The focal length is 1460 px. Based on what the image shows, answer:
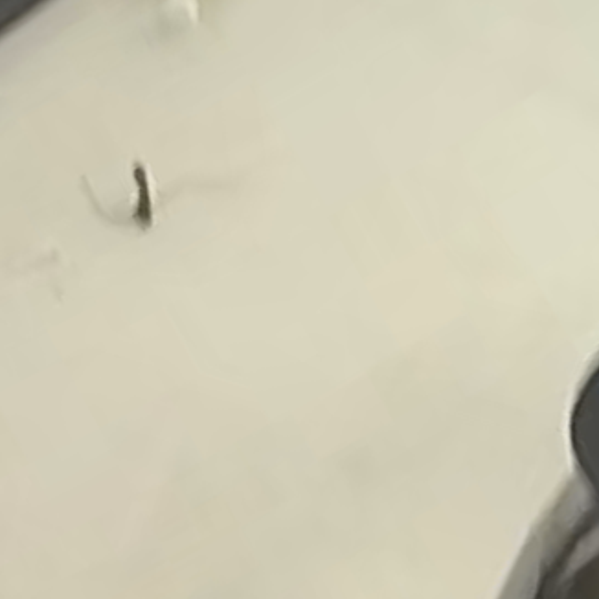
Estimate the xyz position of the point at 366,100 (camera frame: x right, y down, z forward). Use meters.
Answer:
(0.056, -0.168, 1.224)

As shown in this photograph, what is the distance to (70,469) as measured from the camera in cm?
102.1

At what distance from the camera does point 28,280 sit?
44.16 inches

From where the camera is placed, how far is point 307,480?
0.994m

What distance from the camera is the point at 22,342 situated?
1089mm

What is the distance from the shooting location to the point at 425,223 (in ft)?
3.741

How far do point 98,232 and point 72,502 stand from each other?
0.781ft

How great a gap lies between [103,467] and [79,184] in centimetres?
25.7

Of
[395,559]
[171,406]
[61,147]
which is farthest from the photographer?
[61,147]

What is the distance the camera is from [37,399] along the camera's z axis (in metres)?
1.061

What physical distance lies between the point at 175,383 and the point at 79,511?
120 mm

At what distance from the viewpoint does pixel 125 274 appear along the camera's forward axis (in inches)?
44.36

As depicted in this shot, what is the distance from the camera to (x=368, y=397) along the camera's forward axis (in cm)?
103.0

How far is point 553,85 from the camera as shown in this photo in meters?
1.222

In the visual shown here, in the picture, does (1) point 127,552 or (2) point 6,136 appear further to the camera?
(2) point 6,136

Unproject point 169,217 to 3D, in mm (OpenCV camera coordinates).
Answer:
(-101, -64, 1147)

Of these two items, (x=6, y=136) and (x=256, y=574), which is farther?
(x=6, y=136)

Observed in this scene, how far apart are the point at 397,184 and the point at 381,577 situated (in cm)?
35.7

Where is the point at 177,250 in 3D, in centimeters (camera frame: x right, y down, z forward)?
(-9.5, -3.8, 113.8)

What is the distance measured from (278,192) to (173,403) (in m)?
0.204

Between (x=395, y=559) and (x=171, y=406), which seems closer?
(x=395, y=559)

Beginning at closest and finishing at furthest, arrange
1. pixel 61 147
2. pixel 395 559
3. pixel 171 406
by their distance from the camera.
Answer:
pixel 395 559 < pixel 171 406 < pixel 61 147

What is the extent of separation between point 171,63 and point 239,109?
3.18 inches
